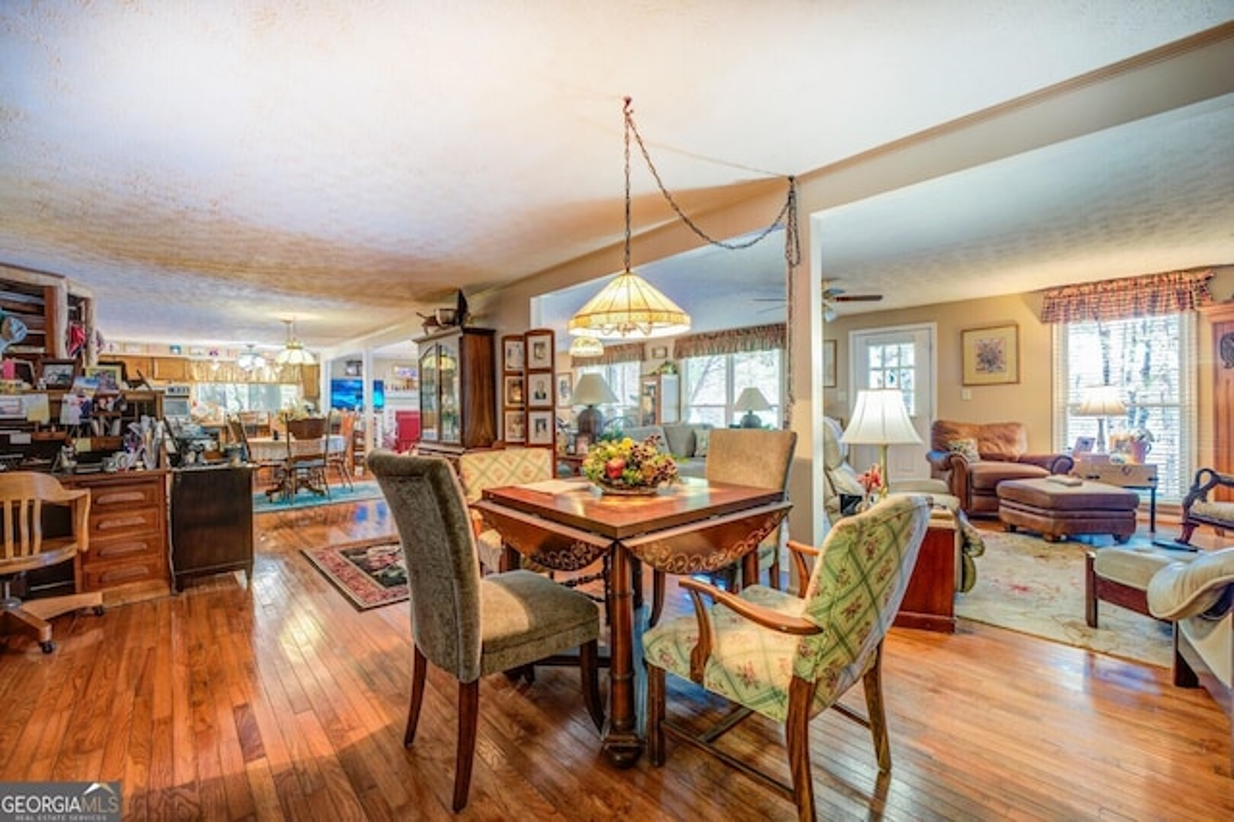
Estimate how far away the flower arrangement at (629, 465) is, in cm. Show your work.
Endpoints: (582, 466), (676, 466)
Real size ~ 39.2 cm
Apparent size = 676 - 582 = 94 px
Focal length ~ 560 px
Depth = focal length * real size / apparent size = 560 * 39.2 / 94 = 233.5 cm
